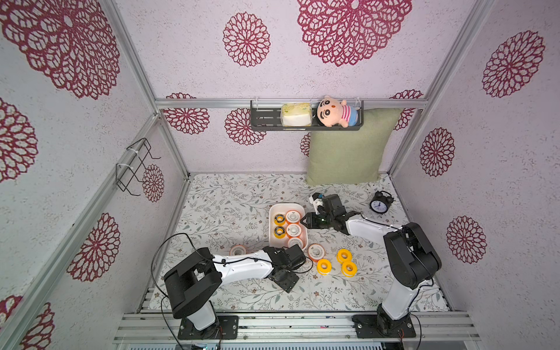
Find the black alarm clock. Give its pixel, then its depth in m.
(381, 200), 1.020 m
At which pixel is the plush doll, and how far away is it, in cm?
(331, 112), 85.9 cm
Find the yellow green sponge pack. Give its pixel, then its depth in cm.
(293, 114), 91.7 cm
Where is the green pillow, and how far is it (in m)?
(335, 157), 1.032 m
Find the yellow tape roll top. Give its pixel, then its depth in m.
(343, 255), 0.920 m
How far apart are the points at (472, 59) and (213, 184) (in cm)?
119.9
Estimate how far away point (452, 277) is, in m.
0.841
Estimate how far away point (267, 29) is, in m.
0.764
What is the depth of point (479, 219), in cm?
74.2
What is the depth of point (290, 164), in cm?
124.3
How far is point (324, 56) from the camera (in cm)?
83.3
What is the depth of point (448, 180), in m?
0.884
